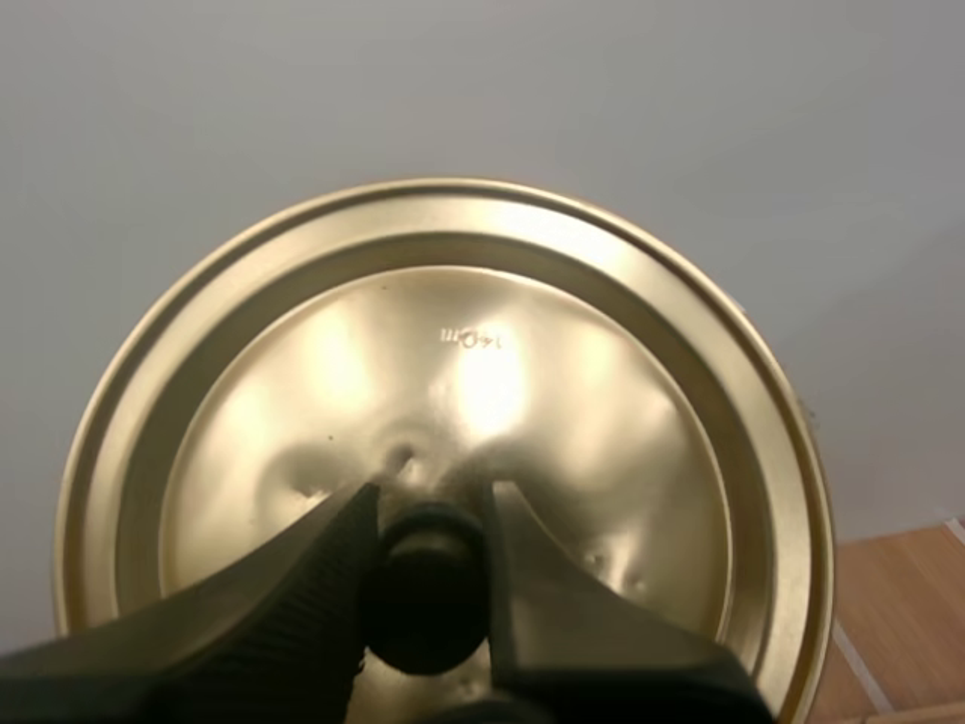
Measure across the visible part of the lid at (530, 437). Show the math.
Actual span ≈ 16.6 cm
Opposite edges: (100, 384), (821, 473)
Span in the image = sqrt((821 - 100)^2 + (473 - 384)^2) = 726 px
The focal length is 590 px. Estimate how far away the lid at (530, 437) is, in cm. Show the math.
Distance from the camera = focal length * actual span / span in the image = 590 * 16.6 / 726 = 13.5 cm
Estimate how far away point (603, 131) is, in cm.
29.2
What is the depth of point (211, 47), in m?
0.248
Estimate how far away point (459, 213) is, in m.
0.137
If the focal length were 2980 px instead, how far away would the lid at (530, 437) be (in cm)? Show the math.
Distance from the camera = focal length * actual span / span in the image = 2980 * 16.6 / 726 = 68.1 cm
